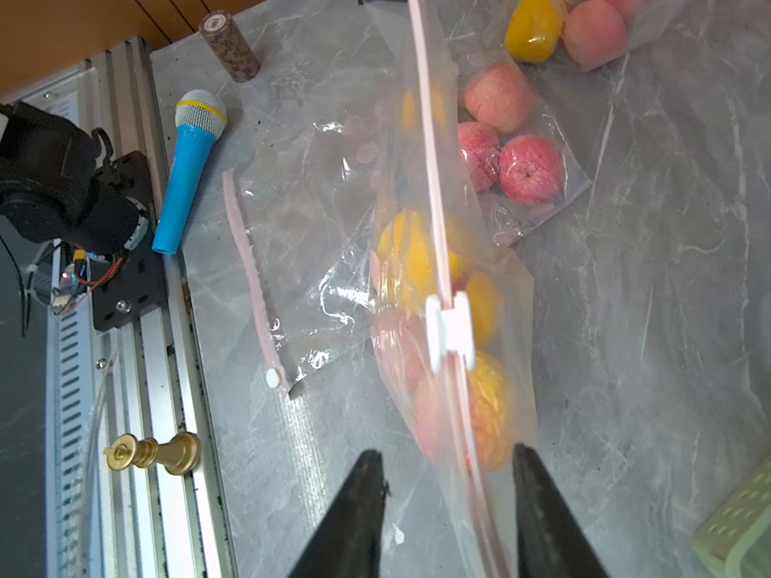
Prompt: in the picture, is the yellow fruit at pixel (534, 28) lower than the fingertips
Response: no

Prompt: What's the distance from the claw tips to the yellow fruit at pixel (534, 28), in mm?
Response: 440

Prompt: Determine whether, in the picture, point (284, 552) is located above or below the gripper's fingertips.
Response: below

